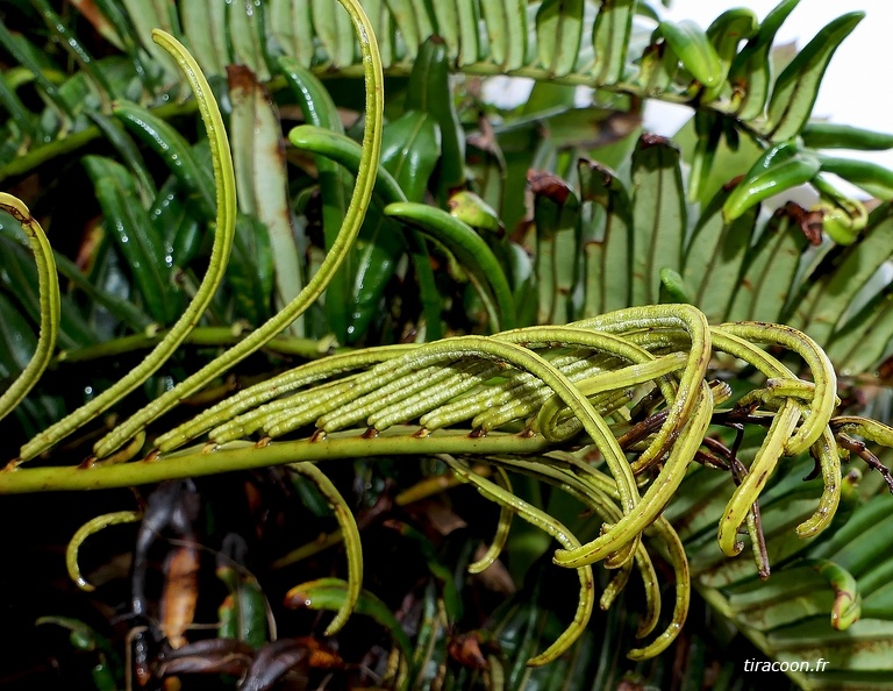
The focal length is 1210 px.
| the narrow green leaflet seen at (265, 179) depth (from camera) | 10 inches |
